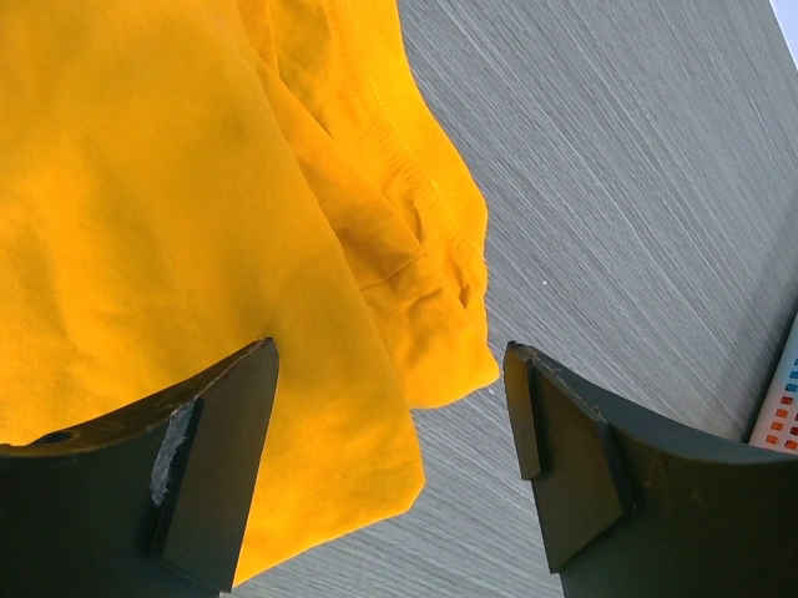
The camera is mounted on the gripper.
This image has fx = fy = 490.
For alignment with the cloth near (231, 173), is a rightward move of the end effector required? Nope.
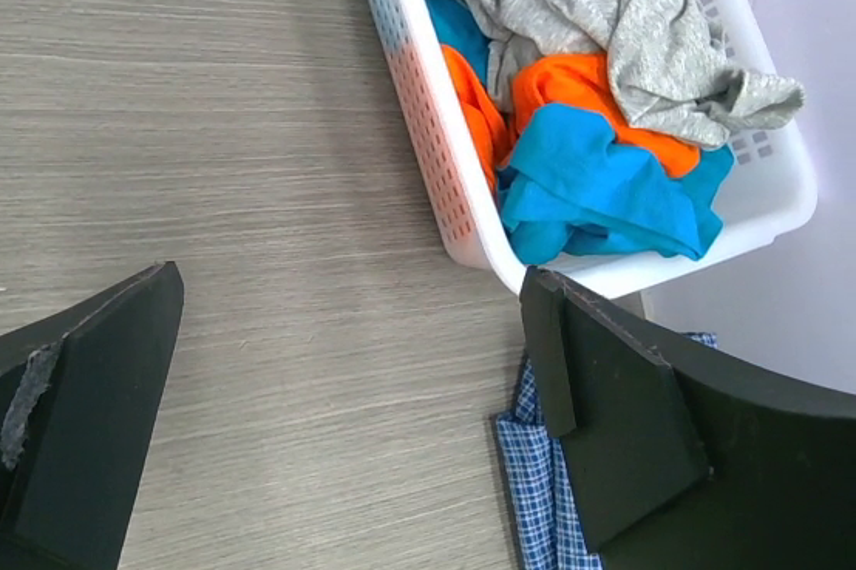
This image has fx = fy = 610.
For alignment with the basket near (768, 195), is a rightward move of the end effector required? Yep.
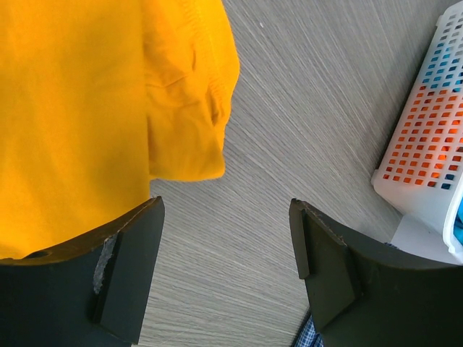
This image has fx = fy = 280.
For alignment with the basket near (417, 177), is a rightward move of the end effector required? Yep.
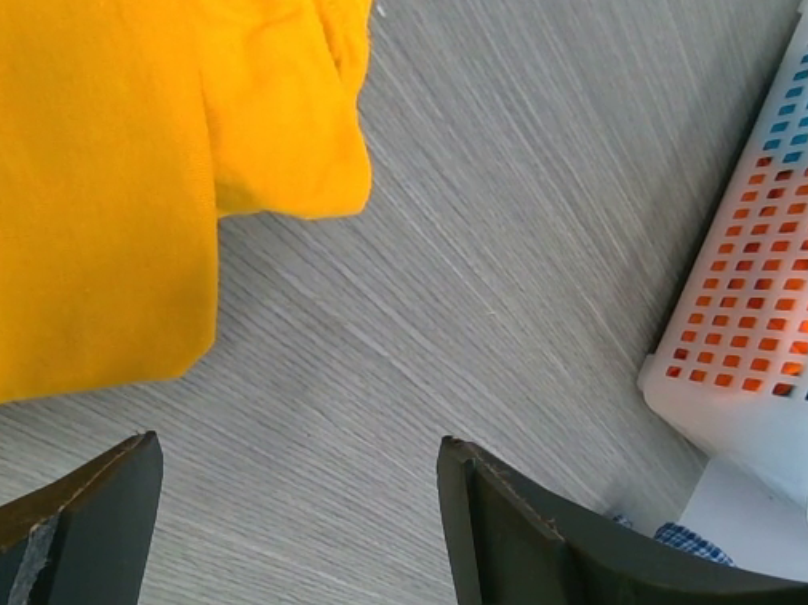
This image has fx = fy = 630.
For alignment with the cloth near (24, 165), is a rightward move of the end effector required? Nope.
